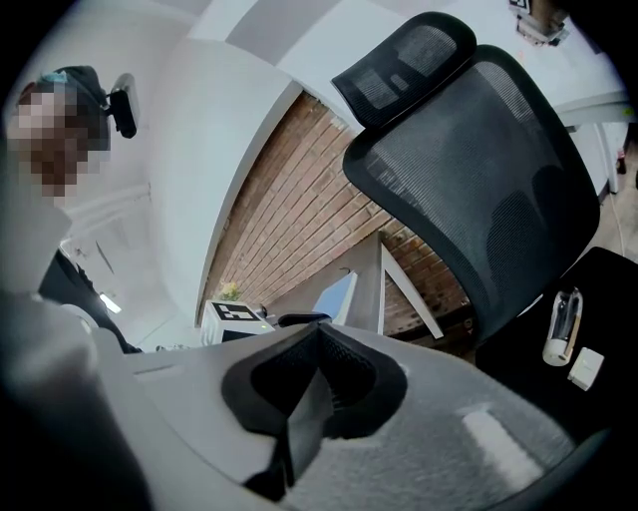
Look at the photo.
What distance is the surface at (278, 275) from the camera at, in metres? 1.03 metres
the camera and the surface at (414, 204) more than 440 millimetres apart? no
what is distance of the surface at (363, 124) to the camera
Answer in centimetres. 21 centimetres
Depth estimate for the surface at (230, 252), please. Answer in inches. 45 inches
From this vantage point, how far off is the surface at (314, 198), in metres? 0.69 metres
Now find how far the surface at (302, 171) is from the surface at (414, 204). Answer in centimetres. 57 centimetres
